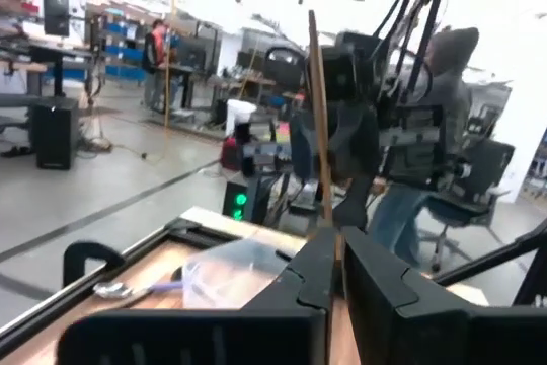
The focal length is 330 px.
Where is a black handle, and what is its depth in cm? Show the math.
Position in the image: (83, 249)
Edges: (62, 266), (112, 249)
Size in the image = √((112 − 62)² + (266 − 249)²) = 53 px
Actual size ≈ 9.1 cm
Distance = focal length × actual size ÷ size in the image = 330 × 9.1 ÷ 53 = 56.7 cm
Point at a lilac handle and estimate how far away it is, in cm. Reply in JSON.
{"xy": [164, 287], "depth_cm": 54.6}
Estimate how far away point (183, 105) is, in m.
5.50
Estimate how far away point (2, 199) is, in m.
2.33
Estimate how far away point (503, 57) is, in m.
4.40
